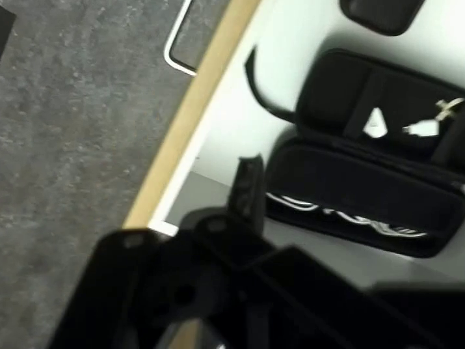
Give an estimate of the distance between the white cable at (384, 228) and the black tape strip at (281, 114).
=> roughly 7.5in
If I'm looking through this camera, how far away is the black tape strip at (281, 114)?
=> The camera is 19.6in from the black tape strip at (281, 114).
